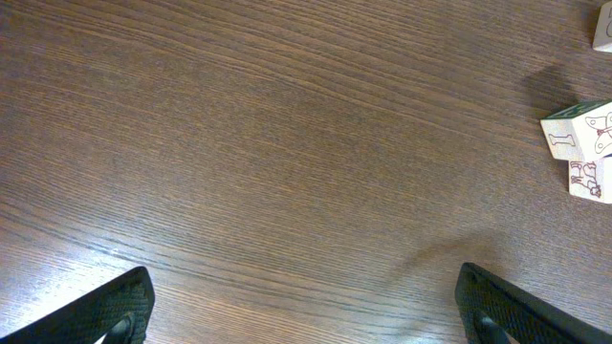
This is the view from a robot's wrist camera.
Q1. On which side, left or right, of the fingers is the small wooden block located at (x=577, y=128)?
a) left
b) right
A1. b

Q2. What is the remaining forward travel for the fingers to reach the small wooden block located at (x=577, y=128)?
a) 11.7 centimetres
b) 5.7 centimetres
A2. a

